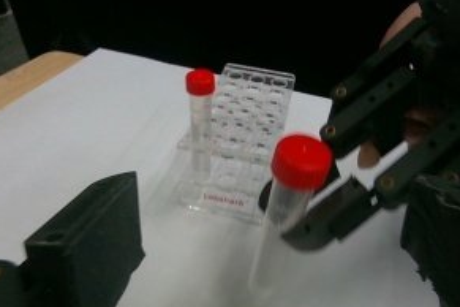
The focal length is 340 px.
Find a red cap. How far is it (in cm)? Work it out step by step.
Location: (302, 157)
Endpoints: (273, 155), (329, 169)
Span in the image = √((329 - 273)² + (169 - 155)²) = 58 px
Physical span ≈ 2.1 cm
Distance = focal length · physical span / span in the image = 340 · 2.1 / 58 = 12.3 cm
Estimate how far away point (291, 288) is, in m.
0.268
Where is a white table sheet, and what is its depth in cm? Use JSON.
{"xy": [97, 125], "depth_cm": 40.4}
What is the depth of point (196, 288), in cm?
26.2
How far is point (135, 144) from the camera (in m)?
0.383
